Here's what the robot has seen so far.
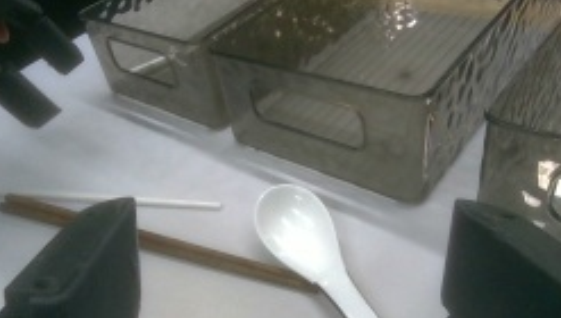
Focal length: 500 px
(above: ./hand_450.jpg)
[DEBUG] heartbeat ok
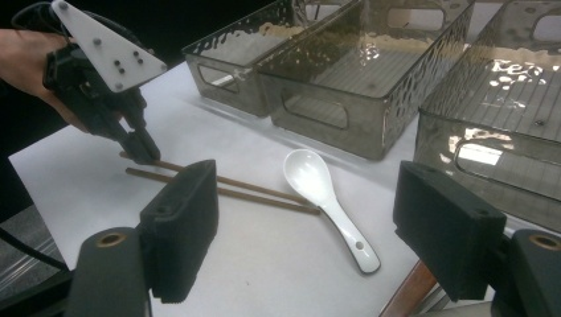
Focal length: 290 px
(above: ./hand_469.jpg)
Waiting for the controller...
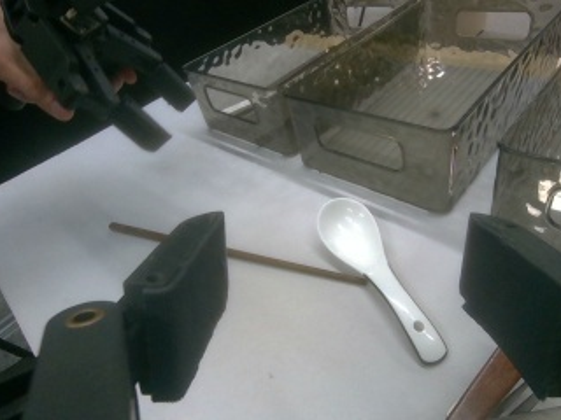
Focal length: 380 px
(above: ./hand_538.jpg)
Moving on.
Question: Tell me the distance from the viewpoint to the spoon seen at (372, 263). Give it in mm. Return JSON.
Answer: {"value_mm": 255}

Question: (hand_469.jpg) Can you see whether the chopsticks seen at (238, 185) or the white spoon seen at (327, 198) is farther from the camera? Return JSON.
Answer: {"value": "chopsticks"}

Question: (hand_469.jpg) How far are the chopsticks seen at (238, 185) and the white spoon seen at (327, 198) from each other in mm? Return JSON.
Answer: {"value_mm": 97}

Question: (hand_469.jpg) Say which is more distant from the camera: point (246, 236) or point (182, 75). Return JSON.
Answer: {"value": "point (182, 75)"}

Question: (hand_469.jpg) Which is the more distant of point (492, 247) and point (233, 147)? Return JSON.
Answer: {"value": "point (233, 147)"}

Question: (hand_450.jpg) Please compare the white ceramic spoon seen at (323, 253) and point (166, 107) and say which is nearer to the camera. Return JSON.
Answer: {"value": "white ceramic spoon seen at (323, 253)"}

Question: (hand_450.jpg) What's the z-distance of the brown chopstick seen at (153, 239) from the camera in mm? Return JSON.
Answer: {"value_mm": 304}

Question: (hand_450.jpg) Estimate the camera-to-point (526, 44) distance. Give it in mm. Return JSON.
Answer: {"value_mm": 362}

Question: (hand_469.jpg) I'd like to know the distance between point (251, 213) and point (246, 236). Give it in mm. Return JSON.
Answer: {"value_mm": 26}

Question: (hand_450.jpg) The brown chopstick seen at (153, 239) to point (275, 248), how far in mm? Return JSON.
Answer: {"value_mm": 83}

